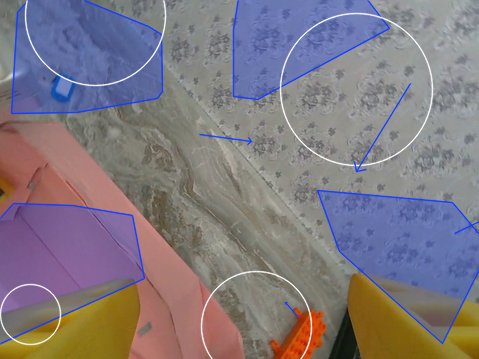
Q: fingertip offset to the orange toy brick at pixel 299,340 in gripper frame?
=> Head 7.5 centimeters right, 27.2 centimeters down and 17.8 centimeters forward.
